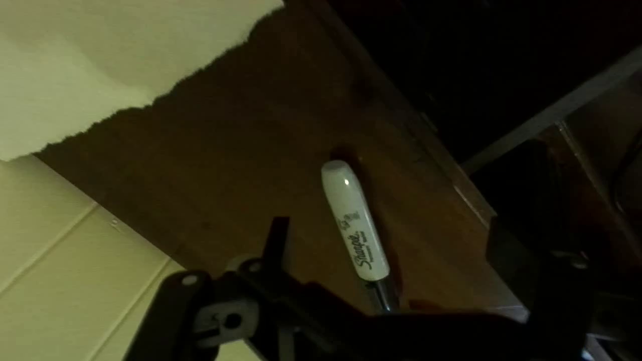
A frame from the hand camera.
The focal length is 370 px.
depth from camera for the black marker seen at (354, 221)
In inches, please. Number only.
7.7

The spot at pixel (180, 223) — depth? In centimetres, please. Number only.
29.2

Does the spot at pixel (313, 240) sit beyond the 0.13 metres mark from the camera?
Yes.

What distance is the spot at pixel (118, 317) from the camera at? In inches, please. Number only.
12.0

